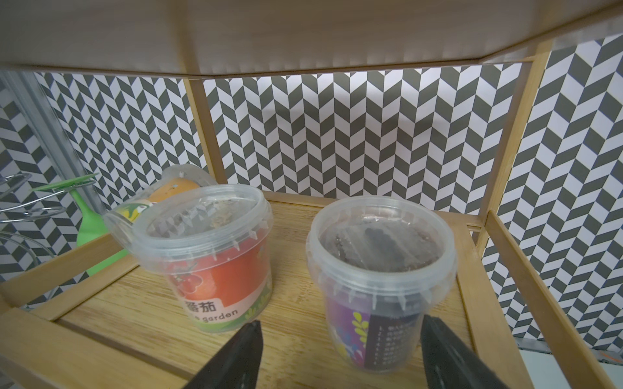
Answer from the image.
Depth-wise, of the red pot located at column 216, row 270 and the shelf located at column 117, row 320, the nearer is the red pot.
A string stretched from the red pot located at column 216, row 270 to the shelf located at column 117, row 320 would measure 10 centimeters.
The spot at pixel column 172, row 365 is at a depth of 12 centimeters.
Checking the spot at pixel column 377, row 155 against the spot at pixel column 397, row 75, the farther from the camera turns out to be the spot at pixel column 377, row 155.
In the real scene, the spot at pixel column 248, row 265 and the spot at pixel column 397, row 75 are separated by 32 centimeters, point to point.
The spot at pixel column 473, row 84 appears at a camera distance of 30 centimeters.
